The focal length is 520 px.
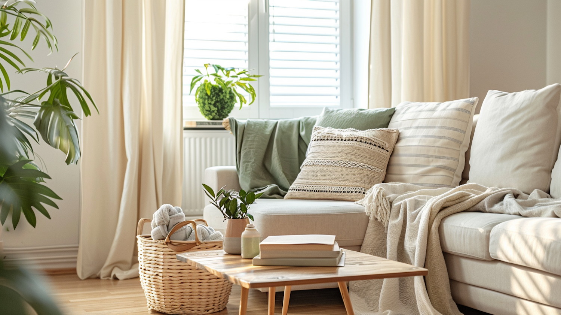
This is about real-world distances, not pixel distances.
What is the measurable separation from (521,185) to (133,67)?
2089mm

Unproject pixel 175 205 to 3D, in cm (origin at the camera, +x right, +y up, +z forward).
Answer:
(-62, -28, 305)

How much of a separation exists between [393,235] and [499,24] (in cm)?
256

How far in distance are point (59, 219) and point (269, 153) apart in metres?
1.30

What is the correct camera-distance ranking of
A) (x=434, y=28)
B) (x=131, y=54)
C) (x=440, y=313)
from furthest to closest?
(x=434, y=28), (x=131, y=54), (x=440, y=313)

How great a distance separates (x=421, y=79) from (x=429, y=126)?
1.03 meters

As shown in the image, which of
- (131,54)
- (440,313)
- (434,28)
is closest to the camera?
(440,313)

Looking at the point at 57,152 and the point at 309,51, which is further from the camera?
the point at 309,51

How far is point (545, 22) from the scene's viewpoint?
4.01m

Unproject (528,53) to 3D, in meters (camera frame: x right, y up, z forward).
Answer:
(1.91, 0.80, 3.97)

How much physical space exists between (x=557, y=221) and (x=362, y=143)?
3.48 feet

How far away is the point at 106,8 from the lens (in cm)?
291

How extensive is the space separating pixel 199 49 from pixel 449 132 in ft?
6.04

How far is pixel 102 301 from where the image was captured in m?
2.33

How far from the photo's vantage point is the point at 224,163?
11.1ft

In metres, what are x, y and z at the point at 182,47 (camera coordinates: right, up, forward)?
(-0.59, 0.67, 3.13)

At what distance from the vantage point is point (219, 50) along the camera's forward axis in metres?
3.56

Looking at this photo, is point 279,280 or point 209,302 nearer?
point 279,280

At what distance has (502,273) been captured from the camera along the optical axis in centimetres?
170

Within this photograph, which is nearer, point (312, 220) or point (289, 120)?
point (312, 220)

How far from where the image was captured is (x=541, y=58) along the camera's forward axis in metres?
4.00

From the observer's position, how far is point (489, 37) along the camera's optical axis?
3885mm

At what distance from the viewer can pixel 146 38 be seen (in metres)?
3.04
